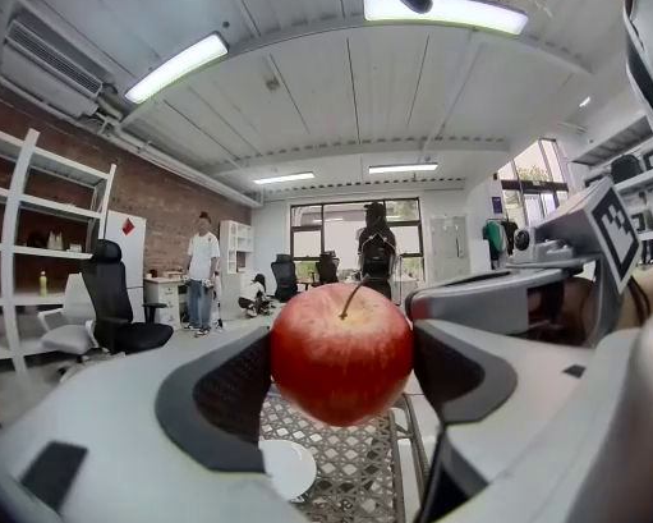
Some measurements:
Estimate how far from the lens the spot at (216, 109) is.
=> about 1.66 metres
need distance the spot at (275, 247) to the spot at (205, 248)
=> about 2.36 metres
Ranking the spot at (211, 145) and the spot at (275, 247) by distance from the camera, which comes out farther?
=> the spot at (275, 247)
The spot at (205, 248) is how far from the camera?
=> about 2.19 metres
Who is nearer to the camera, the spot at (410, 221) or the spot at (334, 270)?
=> the spot at (334, 270)
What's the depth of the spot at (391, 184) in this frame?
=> about 4.07 metres
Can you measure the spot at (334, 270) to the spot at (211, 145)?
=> about 2.78 metres
